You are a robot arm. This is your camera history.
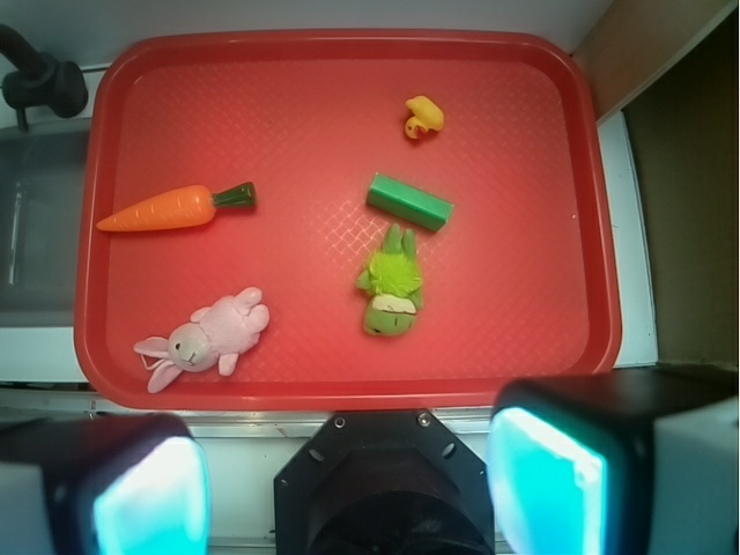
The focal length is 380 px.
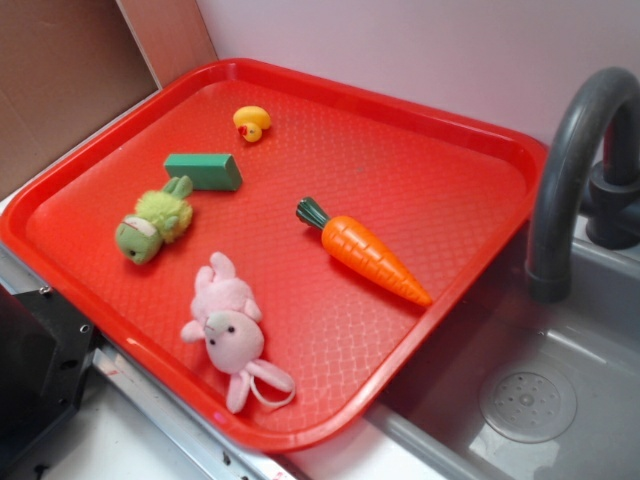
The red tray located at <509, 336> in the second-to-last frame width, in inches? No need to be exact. I'd estimate 16in.
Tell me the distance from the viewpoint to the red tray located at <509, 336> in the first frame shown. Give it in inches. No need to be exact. It's about 11in away.
